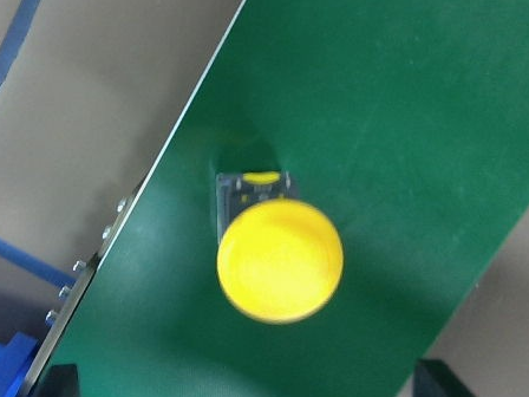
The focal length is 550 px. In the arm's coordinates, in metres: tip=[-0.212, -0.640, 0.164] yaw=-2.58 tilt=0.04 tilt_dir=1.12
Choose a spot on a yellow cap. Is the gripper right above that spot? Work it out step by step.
Yellow cap: pixel (281, 248)
Where the gripper would land: (235, 283)
Error right in the picture ≈ 0.014 m
Error up in the picture ≈ 0.033 m
Picture right, in the arm's axes = (cos(yaw), sin(yaw)) = (cos(-2.58), sin(-2.58)) = (-0.846, -0.533)
Picture up, in the arm's axes = (-sin(yaw), cos(yaw)) = (0.533, -0.846)
Move = error right * picture right + error up * picture up = 0.014 * (-0.846, -0.533) + 0.033 * (0.533, -0.846) = (0.006, -0.035) m
Target = tip + move = (-0.212, -0.640) + (0.006, -0.035) = (-0.206, -0.675) m
Distance to move = sqrt(0.006^2 + (-0.035)^2) = 0.036 m
Lined up (within 0.02 m)? 0.036 >= 0.02, so no
